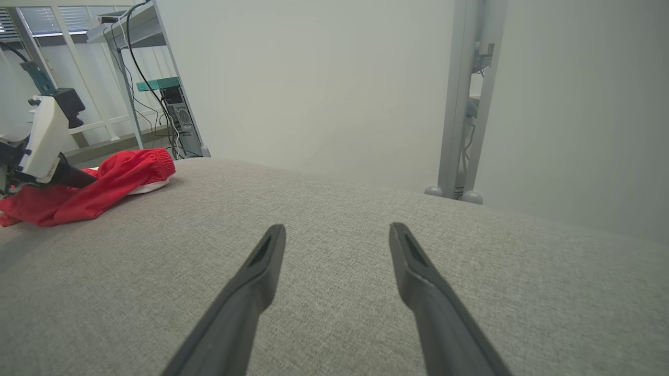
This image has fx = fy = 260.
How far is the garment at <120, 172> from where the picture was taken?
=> 30.7 centimetres.
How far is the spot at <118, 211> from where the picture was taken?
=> 29.7 centimetres.
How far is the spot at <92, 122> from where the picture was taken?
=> 192.3 centimetres.
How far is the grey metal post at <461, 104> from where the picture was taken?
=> 45.4 centimetres.
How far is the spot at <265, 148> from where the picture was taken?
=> 83.3 centimetres.
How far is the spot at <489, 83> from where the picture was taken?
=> 41.6 centimetres.
